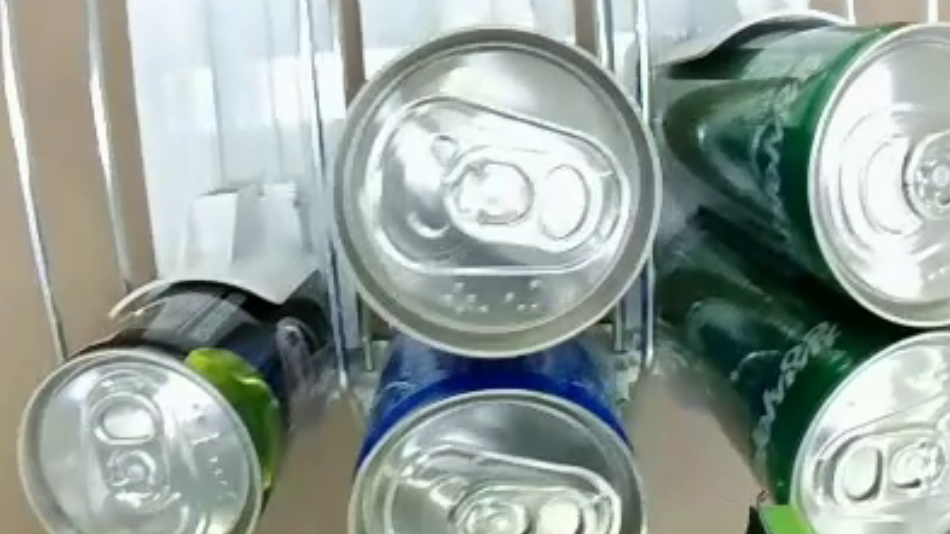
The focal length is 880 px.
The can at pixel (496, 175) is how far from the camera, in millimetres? 130mm
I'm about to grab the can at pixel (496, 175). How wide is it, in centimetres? 4.9cm
